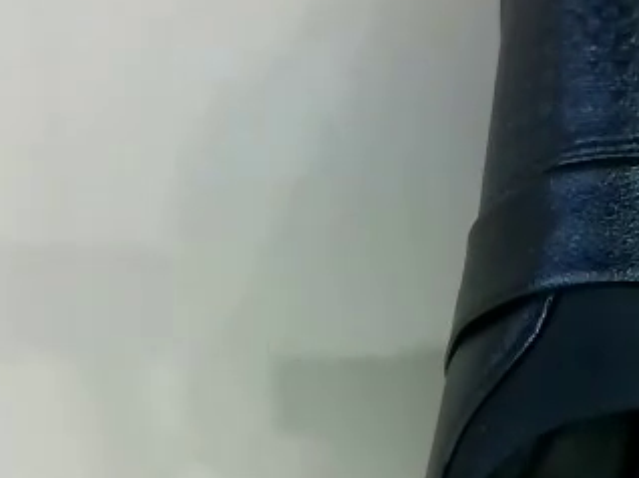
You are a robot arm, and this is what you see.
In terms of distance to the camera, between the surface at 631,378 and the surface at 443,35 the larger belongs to the surface at 443,35.
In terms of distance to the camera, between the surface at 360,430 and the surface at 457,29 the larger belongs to the surface at 360,430.
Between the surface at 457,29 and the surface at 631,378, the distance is 115 mm.
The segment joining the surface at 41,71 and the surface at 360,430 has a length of 145 mm.
